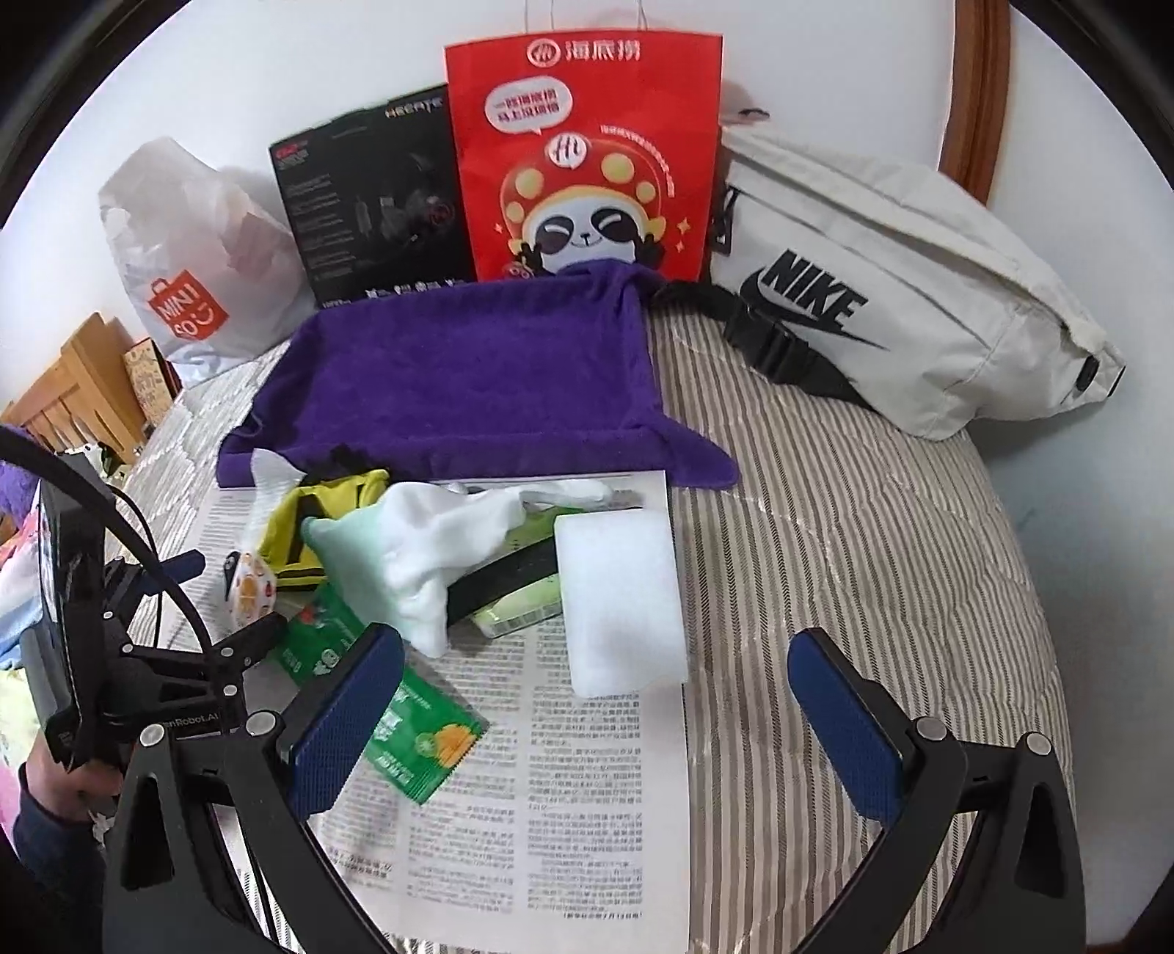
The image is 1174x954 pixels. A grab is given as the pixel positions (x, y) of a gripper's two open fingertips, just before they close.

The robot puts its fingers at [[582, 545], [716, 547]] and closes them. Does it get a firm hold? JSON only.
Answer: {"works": false, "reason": "finger_hits_object"}

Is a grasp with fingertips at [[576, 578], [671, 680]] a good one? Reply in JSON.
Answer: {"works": false, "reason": "too_narrow"}

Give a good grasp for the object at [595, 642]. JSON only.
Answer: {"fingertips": [[542, 625], [696, 605]]}

